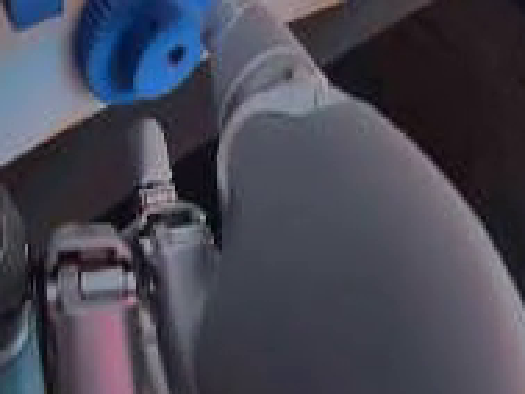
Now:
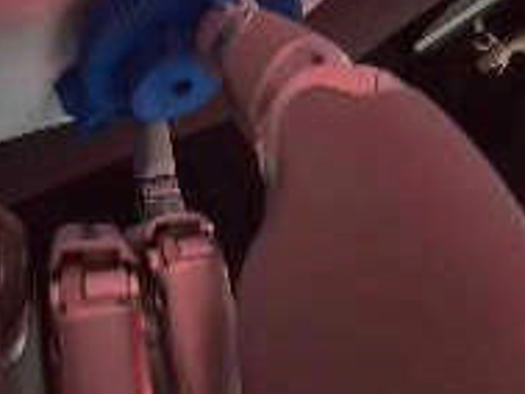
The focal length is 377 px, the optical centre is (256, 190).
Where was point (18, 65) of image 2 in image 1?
out of view
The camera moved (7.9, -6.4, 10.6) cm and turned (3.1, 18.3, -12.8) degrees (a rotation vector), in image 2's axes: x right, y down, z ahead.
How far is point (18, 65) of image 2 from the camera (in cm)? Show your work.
Match in image 1: out of view, so can't triangulate
Depth by eye: about 11.4 cm
